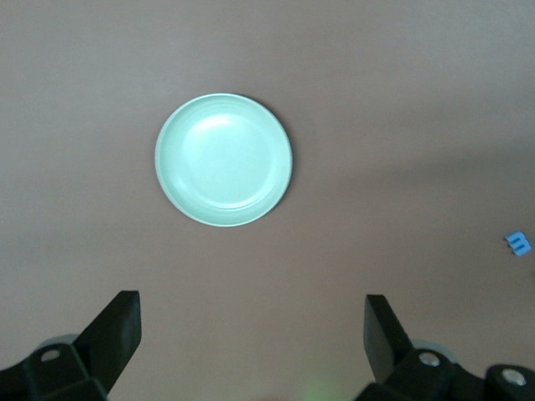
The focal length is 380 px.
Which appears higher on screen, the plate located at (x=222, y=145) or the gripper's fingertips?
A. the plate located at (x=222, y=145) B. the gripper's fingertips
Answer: A
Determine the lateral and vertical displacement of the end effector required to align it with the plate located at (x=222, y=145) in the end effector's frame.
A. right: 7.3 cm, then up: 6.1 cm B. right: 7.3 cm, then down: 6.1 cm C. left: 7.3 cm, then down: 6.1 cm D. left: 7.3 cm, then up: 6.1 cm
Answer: D
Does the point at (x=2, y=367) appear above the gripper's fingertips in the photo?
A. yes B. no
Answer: B
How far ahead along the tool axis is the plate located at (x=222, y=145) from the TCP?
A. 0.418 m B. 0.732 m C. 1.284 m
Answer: A
